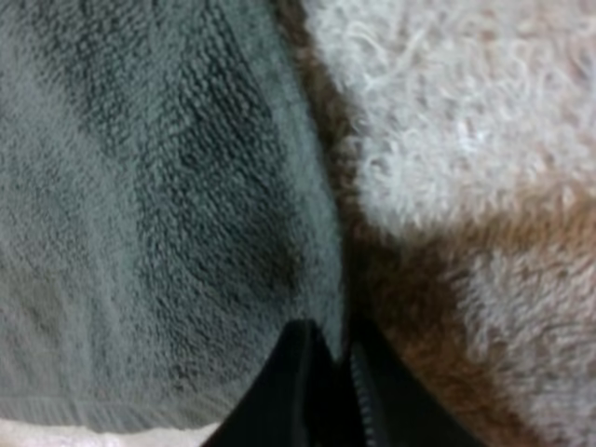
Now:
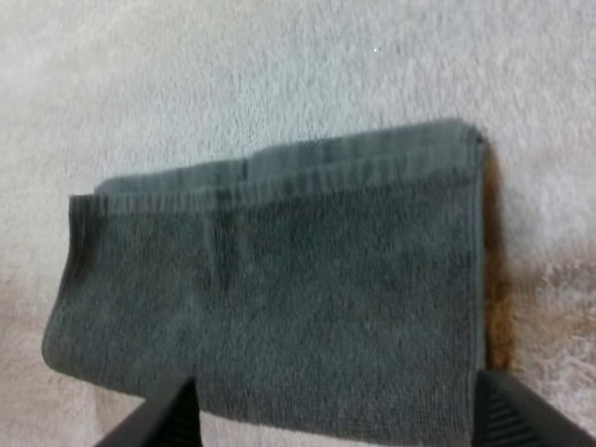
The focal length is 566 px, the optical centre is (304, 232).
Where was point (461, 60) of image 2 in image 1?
out of view
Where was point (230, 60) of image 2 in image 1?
out of view
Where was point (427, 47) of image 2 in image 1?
out of view
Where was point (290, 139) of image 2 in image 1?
out of view
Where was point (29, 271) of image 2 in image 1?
out of view
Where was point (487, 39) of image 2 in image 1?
out of view
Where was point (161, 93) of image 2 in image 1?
out of view
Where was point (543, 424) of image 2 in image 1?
on the gripper
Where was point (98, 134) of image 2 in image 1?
out of view
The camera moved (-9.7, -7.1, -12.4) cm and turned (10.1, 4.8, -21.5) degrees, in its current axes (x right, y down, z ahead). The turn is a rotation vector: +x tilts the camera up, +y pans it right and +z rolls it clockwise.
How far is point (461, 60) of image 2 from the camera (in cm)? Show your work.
Same point in image 1: out of view, so can't triangulate
Depth ≈ 25.6 cm
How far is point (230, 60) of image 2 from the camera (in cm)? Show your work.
Same point in image 1: out of view, so can't triangulate
Depth ≈ 34.2 cm
